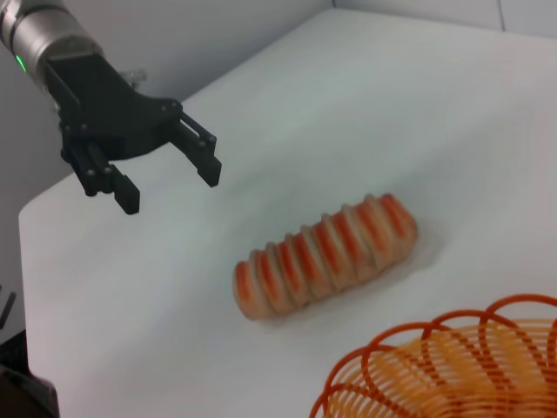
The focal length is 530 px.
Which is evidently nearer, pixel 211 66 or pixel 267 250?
pixel 267 250

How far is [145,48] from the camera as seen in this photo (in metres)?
0.854

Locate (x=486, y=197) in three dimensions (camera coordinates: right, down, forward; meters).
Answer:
(0.153, -0.010, 0.403)

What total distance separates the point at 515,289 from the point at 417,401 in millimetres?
99

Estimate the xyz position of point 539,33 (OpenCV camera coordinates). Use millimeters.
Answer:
(260, -180, 543)

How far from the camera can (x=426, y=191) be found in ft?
1.437

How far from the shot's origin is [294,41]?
882 mm

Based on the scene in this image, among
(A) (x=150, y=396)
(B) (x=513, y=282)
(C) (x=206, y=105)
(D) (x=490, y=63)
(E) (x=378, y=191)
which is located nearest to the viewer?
(B) (x=513, y=282)

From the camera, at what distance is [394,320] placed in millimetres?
352

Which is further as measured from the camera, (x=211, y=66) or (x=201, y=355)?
(x=211, y=66)

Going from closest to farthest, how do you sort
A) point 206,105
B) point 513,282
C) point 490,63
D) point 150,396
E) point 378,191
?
point 513,282, point 150,396, point 378,191, point 490,63, point 206,105

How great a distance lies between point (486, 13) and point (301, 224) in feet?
1.092

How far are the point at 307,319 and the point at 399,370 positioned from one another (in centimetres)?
10.4

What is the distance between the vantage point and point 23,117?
82.6 cm

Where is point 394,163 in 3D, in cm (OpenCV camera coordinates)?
(10.2, -4.4, 48.8)

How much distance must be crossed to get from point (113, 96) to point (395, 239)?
0.726ft

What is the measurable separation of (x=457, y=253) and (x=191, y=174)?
1.251 ft

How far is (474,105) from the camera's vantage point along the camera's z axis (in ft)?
1.650

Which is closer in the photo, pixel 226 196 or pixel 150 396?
pixel 150 396

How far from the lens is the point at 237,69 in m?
0.904

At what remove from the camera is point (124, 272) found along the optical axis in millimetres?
549

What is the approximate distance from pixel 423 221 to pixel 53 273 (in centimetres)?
43.2

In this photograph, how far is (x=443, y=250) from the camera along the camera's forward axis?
0.381m
